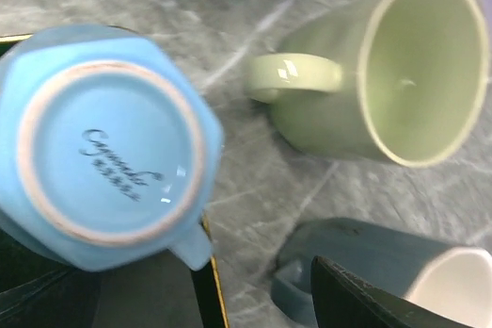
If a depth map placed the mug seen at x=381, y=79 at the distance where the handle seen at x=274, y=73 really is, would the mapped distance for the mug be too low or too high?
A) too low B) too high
A

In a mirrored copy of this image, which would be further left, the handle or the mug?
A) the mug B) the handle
A

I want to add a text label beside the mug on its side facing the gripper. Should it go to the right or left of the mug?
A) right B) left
B

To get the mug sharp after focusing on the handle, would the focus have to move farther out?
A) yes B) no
A

